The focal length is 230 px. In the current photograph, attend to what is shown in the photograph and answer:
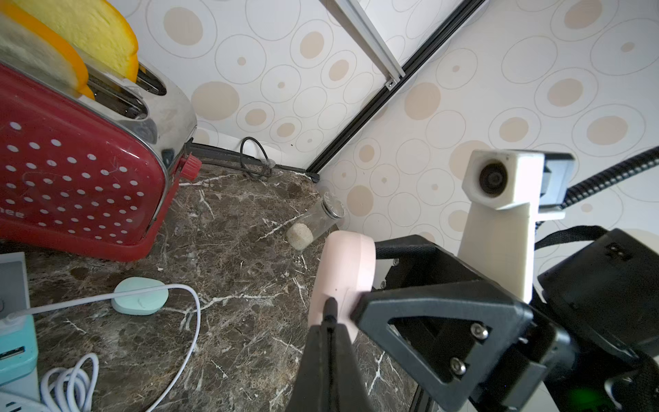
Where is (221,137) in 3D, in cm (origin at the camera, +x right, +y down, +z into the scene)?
(-28.6, -17.3, 62.6)

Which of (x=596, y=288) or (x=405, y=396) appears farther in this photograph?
(x=405, y=396)

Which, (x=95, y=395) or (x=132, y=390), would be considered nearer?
(x=95, y=395)

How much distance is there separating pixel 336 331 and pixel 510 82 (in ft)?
2.520

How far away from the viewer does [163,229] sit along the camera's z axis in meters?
0.392

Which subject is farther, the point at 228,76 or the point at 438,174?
the point at 438,174

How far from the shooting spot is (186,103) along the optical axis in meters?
0.327

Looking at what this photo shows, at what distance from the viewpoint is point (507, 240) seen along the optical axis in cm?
14.3

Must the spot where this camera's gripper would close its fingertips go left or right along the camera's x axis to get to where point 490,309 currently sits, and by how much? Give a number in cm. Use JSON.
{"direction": "right", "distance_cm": 8.2}

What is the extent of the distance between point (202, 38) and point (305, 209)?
45.6cm

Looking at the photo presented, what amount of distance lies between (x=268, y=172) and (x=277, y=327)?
0.408 meters

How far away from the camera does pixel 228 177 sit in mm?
570

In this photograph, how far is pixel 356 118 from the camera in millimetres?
808

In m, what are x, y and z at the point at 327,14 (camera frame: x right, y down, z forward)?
(0.001, -0.371, 0.478)

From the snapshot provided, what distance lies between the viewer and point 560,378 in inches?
7.03

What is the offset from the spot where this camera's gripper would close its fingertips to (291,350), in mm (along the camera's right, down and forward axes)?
(-66, 204, 338)

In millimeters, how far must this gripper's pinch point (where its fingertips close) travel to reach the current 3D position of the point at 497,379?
101

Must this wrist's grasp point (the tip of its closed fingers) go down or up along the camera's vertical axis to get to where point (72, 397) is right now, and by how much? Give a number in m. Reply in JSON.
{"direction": "down", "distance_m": 0.118}

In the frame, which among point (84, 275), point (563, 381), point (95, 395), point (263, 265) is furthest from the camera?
point (263, 265)

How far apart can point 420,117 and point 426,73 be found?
0.408 feet

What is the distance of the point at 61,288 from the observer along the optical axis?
27.3 cm

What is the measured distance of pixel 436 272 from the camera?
0.550 ft

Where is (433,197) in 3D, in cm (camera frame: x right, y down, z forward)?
(32.4, -2.3, 69.9)

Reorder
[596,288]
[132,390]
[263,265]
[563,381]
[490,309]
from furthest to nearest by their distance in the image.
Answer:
[263,265]
[132,390]
[563,381]
[596,288]
[490,309]

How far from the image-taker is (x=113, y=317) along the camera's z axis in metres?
0.290

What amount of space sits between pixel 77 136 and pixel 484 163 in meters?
0.329

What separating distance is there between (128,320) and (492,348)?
39.3 cm
